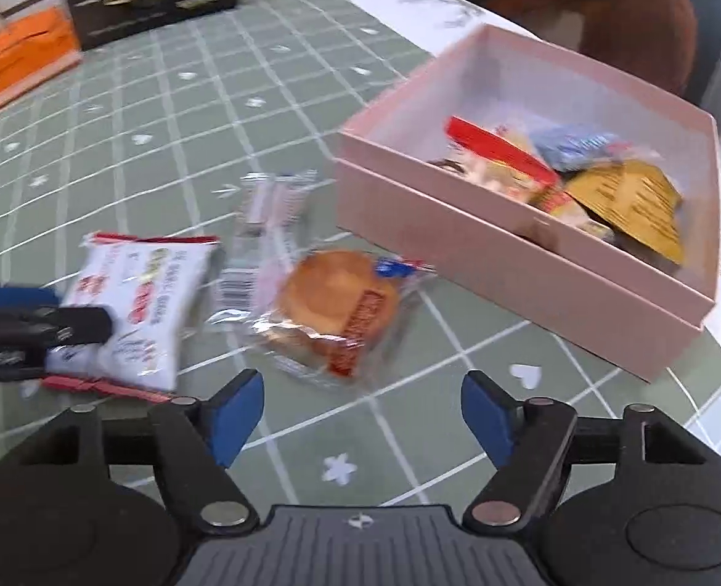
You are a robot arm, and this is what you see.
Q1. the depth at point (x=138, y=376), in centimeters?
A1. 20.5 centimeters

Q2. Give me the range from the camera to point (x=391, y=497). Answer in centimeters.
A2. 18.2 centimeters

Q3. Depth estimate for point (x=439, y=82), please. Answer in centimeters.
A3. 28.0 centimeters

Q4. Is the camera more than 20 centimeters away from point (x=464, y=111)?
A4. Yes

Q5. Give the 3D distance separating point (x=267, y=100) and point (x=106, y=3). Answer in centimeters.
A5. 33.6 centimeters

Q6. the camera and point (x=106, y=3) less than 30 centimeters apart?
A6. No

